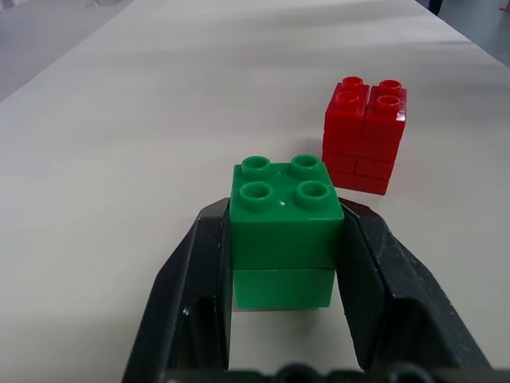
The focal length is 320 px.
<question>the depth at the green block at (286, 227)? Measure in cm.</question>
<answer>About 8.1 cm.</answer>
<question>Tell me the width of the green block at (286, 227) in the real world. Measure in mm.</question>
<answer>Roughly 29 mm.</answer>
